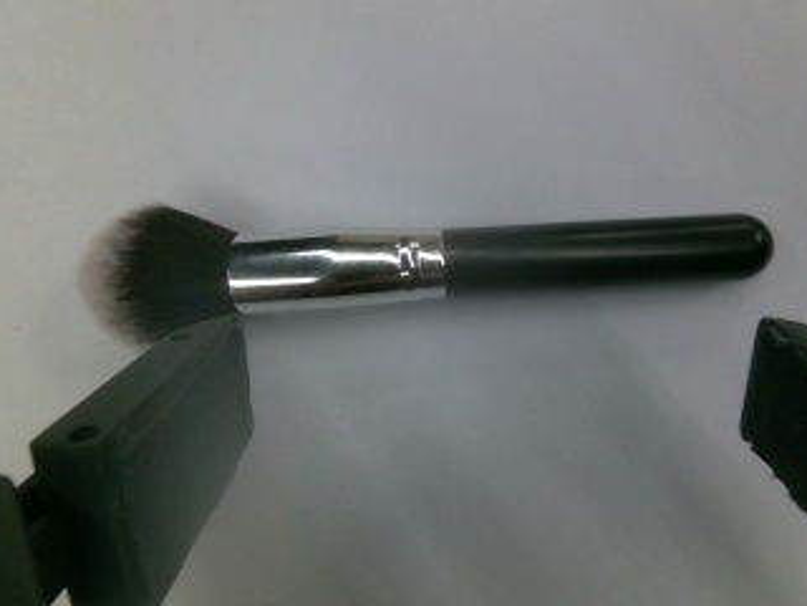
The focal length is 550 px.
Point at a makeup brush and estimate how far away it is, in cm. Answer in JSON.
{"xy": [187, 271], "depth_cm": 12.5}
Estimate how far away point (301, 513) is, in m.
0.144
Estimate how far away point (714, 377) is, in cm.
14.0
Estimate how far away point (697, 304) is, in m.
0.141
